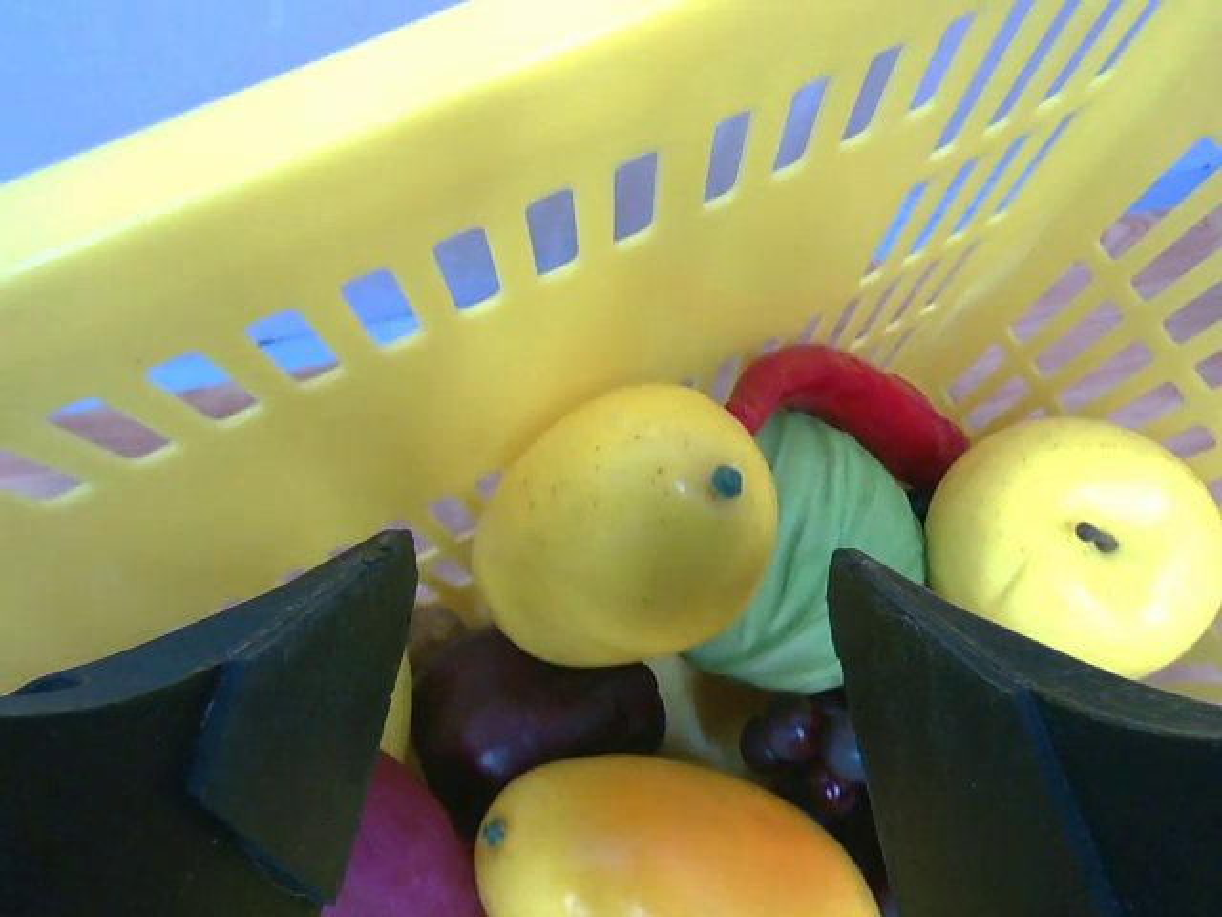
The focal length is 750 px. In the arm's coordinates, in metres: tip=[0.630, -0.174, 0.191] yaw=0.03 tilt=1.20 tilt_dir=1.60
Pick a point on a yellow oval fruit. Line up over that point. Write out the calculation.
Yellow oval fruit: pixel (621, 518)
Spot straight below the gripper: (620, 578)
Offset right in the image ≈ 0.000 m
Offset up in the image ≈ 0.013 m
Image right, in the arm's axes = (cos(yaw), sin(yaw)) = (cos(0.03), sin(0.03)) = (1.000, 0.030)
Image up, in the arm's axes = (-sin(yaw), cos(yaw)) = (-0.030, 1.000)
Move = offset right × image right + offset up × image up = 0.000 × (1.000, 0.030) + 0.013 × (-0.030, 1.000) = (0.000, 0.013) m
Goal = tip + move = (0.630, -0.174) + (0.000, 0.013) = (0.630, -0.161) m
Distance to move = √(0.000² + 0.013²) = 0.013 m
Lined up already (within 0.02 m)? 0.013 < 0.02, so yes
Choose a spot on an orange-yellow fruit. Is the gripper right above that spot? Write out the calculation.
Orange-yellow fruit: pixel (669, 841)
Spot straight below the gripper: (620, 578)
Offset right in the image ≈ 0.013 m
Offset up in the image ≈ -0.059 m
Image right, in the arm's axes = (cos(yaw), sin(yaw)) = (cos(0.03), sin(0.03)) = (1.000, 0.030)
Image up, in the arm's axes = (-sin(yaw), cos(yaw)) = (-0.030, 1.000)
Move = offset right × image right + offset up × image up = 0.013 × (1.000, 0.030) + (-0.059) × (-0.030, 1.000) = (0.015, -0.059) m
Goal = tip + move = (0.630, -0.174) + (0.015, -0.059) = (0.645, -0.233) m
Distance to move = √(0.015² + (-0.059)²) = 0.061 m
Lined up (within 0.02 m)? 0.061 ≥ 0.02, so no
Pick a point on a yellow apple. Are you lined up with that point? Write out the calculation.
Yellow apple: pixel (1079, 545)
Spot straight below the gripper: (620, 578)
Offset right in the image ≈ 0.124 m
Offset up in the image ≈ 0.016 m
Image right, in the arm's axes = (cos(yaw), sin(yaw)) = (cos(0.03), sin(0.03)) = (1.000, 0.030)
Image up, in the arm's axes = (-sin(yaw), cos(yaw)) = (-0.030, 1.000)
Move = offset right × image right + offset up × image up = 0.124 × (1.000, 0.030) + 0.016 × (-0.030, 1.000) = (0.124, 0.020) m
Goal = tip + move = (0.630, -0.174) + (0.124, 0.020) = (0.754, -0.154) m
Distance to move = √(0.124² + 0.020²) = 0.126 m
Lined up (within 0.02 m)? 0.126 ≥ 0.02, so no
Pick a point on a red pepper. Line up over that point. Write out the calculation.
Red pepper: pixel (850, 402)
Spot straight below the gripper: (620, 578)
Offset right in the image ≈ 0.072 m
Offset up in the image ≈ 0.068 m
Image right, in the arm's axes = (cos(yaw), sin(yaw)) = (cos(0.03), sin(0.03)) = (1.000, 0.030)
Image up, in the arm's axes = (-sin(yaw), cos(yaw)) = (-0.030, 1.000)
Move = offset right × image right + offset up × image up = 0.072 × (1.000, 0.030) + 0.068 × (-0.030, 1.000) = (0.070, 0.070) m
Goal = tip + move = (0.630, -0.174) + (0.070, 0.070) = (0.700, -0.104) m
Distance to move = √(0.070² + 0.070²) = 0.099 m
Lined up already (within 0.02 m)? 0.099 ≥ 0.02, so no
